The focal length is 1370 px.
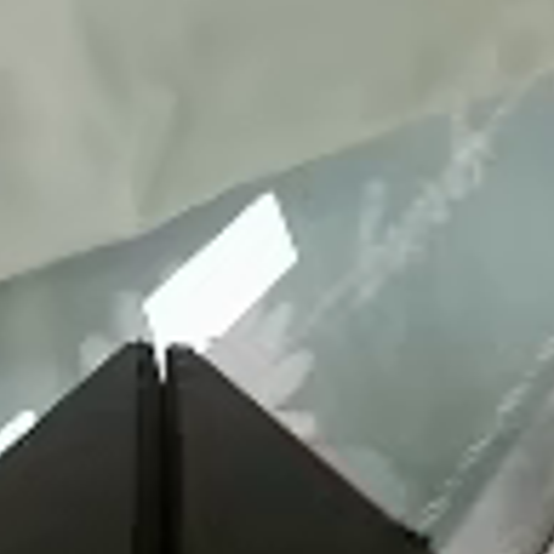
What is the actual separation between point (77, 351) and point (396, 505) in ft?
0.590

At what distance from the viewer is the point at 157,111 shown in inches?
16.22

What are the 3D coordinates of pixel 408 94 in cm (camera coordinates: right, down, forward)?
(4.7, -6.6, 49.7)

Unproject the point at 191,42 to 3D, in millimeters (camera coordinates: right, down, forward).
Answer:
(-26, -72, 421)

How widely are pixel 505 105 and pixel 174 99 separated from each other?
0.639 feet

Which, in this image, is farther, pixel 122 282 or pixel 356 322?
pixel 356 322

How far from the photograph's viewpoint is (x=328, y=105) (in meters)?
0.470

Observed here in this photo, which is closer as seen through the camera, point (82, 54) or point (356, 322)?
point (82, 54)

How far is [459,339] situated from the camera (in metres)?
0.559

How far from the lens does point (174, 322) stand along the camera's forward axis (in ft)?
1.417

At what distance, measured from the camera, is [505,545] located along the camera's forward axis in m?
0.595

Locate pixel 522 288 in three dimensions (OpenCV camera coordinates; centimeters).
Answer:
(10.3, 0.5, 59.1)

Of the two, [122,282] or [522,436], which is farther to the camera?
[522,436]

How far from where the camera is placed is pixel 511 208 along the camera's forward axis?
58.0 centimetres

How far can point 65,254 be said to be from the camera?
39.1cm

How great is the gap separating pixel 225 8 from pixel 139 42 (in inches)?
1.53

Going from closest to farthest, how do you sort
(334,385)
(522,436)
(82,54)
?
(82,54)
(334,385)
(522,436)

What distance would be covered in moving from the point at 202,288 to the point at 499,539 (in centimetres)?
21.7

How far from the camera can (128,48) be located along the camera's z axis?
401mm

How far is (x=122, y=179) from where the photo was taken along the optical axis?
0.404 metres

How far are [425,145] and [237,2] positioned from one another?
0.121 metres

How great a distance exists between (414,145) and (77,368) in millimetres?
179

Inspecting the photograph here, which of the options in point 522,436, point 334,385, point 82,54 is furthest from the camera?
point 522,436
